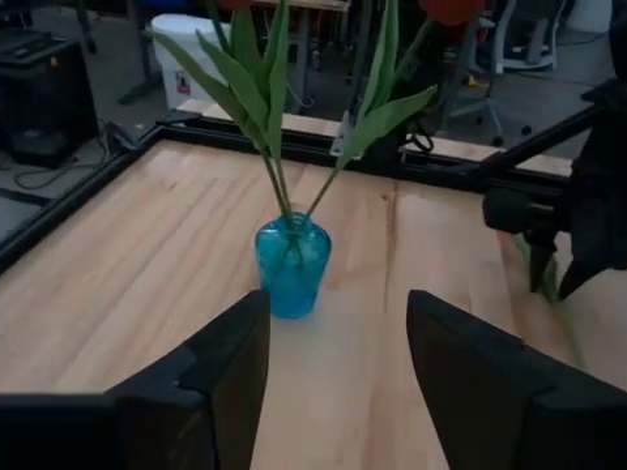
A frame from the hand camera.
- the blue vase near 291,265 z distance from camera: 37.3 cm.
- camera-to-point 220,101 distance: 25.8 cm.
- distance camera to point 500,363: 6.8 cm.
- depth reading for point 183,93: 246.8 cm.
- point 286,451 camera distance: 30.9 cm.
- true distance point 75,111 to the blue vase near 291,265: 233.7 cm.
- point 455,381 range from camera: 8.0 cm.
